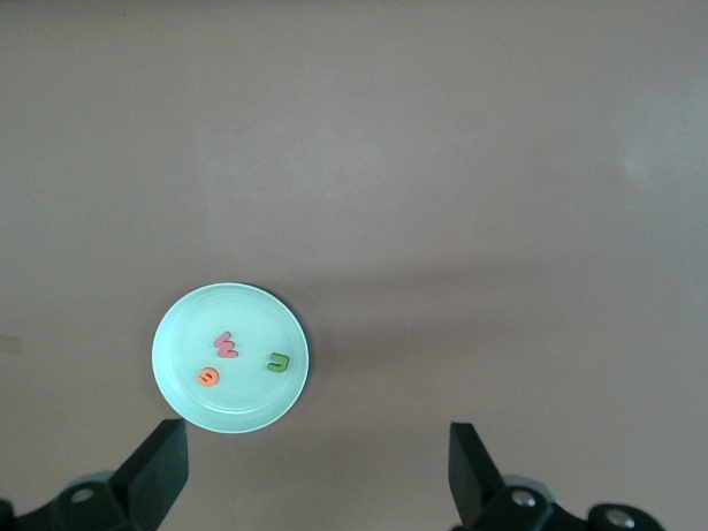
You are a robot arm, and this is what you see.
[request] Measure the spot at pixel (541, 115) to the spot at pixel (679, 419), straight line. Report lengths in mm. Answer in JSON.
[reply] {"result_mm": 458}
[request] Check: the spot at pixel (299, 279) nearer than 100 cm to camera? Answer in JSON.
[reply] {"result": true}
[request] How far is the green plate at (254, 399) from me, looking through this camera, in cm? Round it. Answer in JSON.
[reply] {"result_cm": 59}
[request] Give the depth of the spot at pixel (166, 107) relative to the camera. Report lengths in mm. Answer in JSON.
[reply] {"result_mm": 550}
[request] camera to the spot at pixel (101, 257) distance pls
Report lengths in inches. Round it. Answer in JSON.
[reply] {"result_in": 22}
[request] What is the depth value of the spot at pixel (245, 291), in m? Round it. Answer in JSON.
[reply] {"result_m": 0.57}
